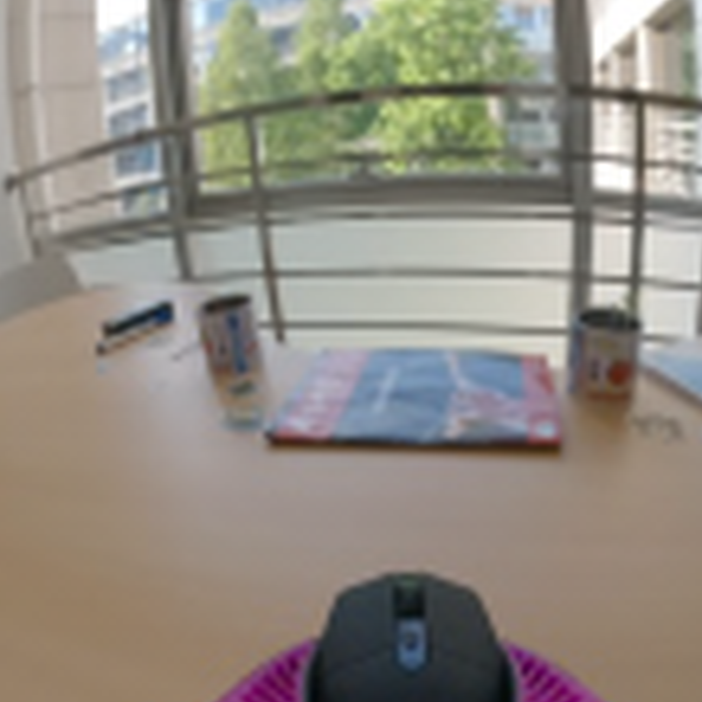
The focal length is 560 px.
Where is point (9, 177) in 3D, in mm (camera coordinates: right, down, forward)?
(-1666, -914, 2267)

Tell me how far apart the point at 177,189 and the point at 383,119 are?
0.88m

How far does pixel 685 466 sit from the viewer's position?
0.42m

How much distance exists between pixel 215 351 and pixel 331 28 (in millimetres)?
1543

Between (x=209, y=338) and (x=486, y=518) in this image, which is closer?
(x=486, y=518)

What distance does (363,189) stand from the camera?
195.1 centimetres

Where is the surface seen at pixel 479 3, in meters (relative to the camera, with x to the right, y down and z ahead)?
(0.379, -1.171, 1.558)

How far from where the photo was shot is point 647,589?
0.31 m

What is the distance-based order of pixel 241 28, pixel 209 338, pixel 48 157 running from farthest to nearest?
1. pixel 48 157
2. pixel 241 28
3. pixel 209 338

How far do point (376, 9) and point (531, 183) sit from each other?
0.81 m

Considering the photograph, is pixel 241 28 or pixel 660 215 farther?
pixel 241 28

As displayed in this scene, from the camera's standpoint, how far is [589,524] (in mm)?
377

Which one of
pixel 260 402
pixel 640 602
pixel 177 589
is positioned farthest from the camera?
pixel 260 402

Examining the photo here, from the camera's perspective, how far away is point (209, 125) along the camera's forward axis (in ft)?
6.46

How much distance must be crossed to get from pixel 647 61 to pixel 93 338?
1873mm

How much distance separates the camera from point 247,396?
0.64 m

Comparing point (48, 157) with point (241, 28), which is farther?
point (48, 157)

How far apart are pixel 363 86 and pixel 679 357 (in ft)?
4.96

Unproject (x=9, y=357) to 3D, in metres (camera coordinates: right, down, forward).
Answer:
(-0.661, -0.015, 0.945)

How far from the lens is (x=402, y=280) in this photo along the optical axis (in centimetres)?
200.0

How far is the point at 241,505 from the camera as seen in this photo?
45.1 centimetres

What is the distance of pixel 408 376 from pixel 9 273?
1.56 metres

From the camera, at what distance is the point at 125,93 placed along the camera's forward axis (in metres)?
2.26
